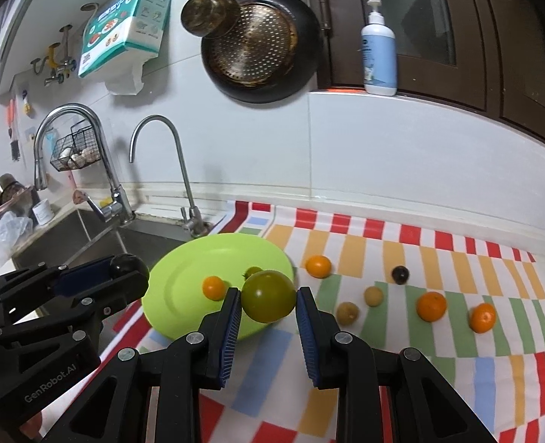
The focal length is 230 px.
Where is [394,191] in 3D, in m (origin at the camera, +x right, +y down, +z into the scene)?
(0.227, -0.057, 0.392)

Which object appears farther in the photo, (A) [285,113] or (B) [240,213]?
(B) [240,213]

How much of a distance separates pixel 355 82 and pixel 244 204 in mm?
344

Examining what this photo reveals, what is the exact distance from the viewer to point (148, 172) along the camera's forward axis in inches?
23.02

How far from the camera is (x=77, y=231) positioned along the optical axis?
0.562m

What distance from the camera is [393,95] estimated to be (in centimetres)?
32.9

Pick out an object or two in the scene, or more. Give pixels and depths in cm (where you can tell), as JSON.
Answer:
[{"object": "dark grape", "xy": [400, 275], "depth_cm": 29.0}, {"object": "striped cloth", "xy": [460, 378]}, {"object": "small green fruit", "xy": [253, 272]}, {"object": "green tomato", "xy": [269, 295], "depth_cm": 11.1}]

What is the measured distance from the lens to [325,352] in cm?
7.1

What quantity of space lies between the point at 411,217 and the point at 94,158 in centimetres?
88.8

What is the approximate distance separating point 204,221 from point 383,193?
378 mm

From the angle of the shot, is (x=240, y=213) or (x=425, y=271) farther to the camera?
(x=240, y=213)

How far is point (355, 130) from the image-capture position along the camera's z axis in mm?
365

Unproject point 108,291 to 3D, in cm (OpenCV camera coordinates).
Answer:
(-9.7, 4.1, 10.9)

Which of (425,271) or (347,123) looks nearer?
(425,271)

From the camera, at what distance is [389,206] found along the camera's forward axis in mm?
406

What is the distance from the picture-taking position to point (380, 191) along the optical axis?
40.3 cm

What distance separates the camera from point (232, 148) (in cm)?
46.4

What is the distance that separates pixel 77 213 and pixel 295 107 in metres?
0.896
